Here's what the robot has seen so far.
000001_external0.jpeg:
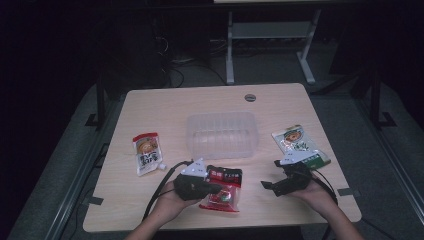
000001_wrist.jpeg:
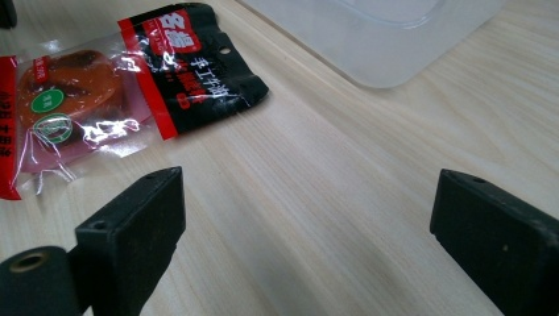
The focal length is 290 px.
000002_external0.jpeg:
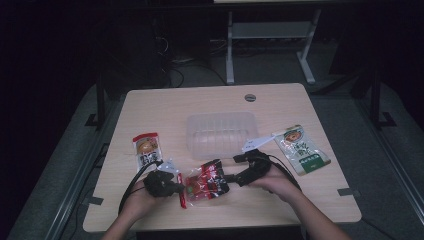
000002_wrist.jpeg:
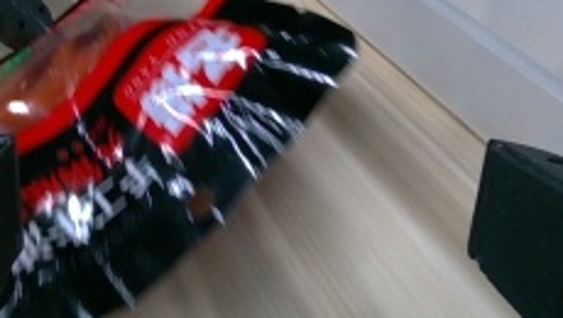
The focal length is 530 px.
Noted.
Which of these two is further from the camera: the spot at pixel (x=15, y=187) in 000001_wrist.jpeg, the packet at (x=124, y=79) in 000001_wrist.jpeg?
the packet at (x=124, y=79) in 000001_wrist.jpeg

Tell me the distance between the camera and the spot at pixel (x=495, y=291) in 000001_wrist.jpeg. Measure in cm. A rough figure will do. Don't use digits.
seven centimetres

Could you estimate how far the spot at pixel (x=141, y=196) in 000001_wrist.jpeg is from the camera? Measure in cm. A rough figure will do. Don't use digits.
seven centimetres

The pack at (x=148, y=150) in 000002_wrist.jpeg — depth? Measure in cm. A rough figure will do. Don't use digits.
fourteen centimetres

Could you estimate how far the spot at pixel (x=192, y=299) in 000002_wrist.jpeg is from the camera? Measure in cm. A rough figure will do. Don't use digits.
sixteen centimetres

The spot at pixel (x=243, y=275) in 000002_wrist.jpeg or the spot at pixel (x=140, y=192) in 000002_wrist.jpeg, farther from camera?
the spot at pixel (x=243, y=275) in 000002_wrist.jpeg

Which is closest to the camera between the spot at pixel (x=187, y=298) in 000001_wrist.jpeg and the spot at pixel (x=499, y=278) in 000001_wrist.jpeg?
the spot at pixel (x=499, y=278) in 000001_wrist.jpeg

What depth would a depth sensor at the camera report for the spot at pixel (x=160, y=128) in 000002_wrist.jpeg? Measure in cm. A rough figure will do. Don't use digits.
fourteen centimetres

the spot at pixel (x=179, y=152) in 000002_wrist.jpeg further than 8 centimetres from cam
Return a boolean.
true

